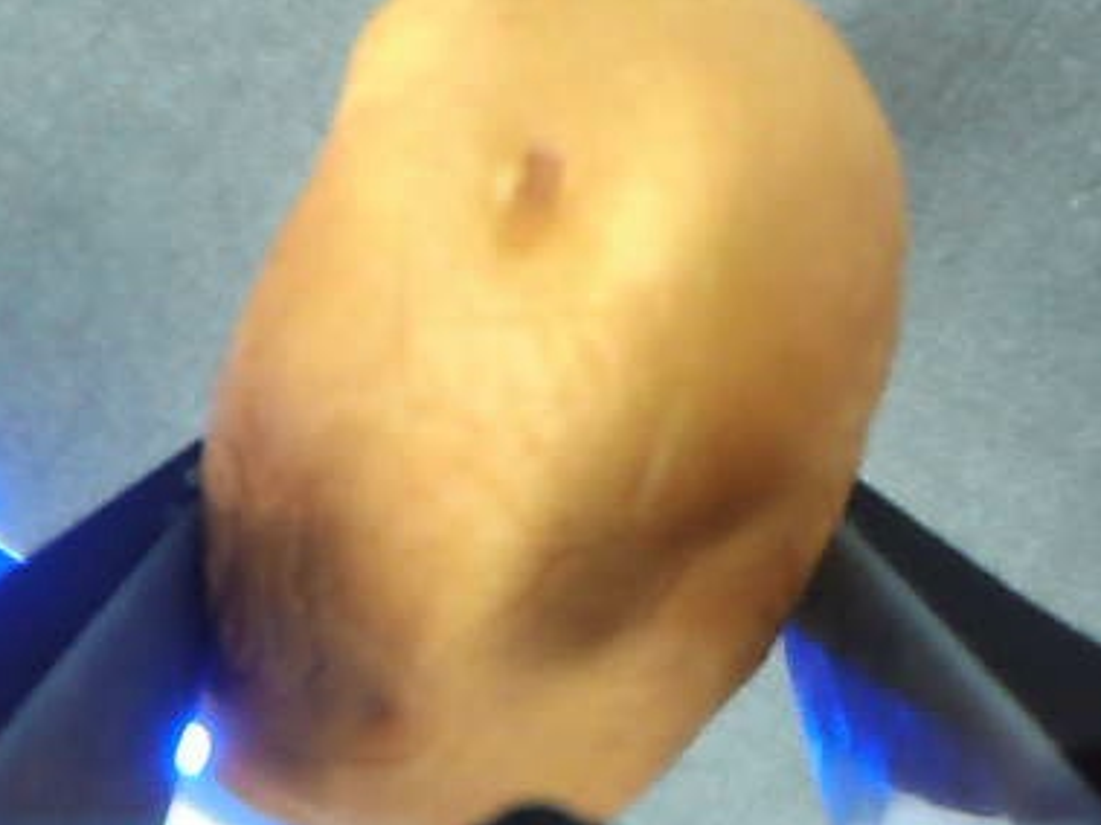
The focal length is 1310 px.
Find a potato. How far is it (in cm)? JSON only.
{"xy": [556, 370], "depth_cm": 8.3}
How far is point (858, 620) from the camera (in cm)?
10.5
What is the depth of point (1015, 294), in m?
0.338
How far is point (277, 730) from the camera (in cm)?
10.2
